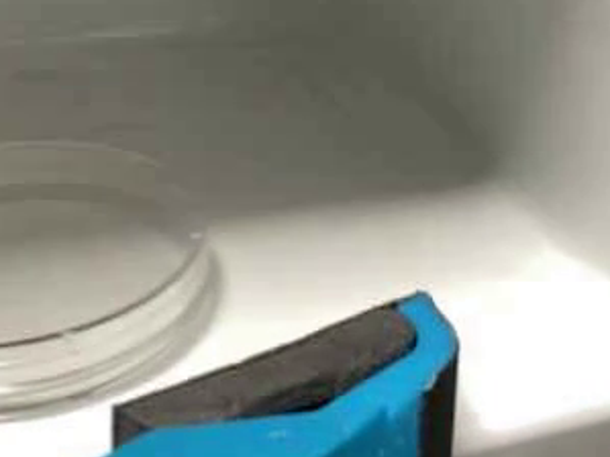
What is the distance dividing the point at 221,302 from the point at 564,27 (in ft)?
0.401

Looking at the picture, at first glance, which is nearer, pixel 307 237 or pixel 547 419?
pixel 547 419

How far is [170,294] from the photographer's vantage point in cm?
21.5

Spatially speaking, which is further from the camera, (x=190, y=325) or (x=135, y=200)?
(x=135, y=200)

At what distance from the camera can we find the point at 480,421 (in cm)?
20.6

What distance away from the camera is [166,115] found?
0.354m

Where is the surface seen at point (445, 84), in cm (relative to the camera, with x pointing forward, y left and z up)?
(33.2, -5.1, 5.2)

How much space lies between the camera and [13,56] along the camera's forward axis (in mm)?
402

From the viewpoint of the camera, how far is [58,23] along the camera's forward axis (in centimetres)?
40.5

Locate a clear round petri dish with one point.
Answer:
(3, 268)

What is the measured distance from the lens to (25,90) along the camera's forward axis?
0.371 metres

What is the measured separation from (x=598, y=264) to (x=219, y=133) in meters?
0.150

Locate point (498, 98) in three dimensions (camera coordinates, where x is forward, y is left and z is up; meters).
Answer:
(0.297, -0.063, 0.042)

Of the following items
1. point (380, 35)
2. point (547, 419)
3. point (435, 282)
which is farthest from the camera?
point (380, 35)

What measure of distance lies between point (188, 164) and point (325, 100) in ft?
0.254

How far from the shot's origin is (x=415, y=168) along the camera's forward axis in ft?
1.050

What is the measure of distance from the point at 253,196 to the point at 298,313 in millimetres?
68

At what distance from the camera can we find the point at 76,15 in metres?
0.406
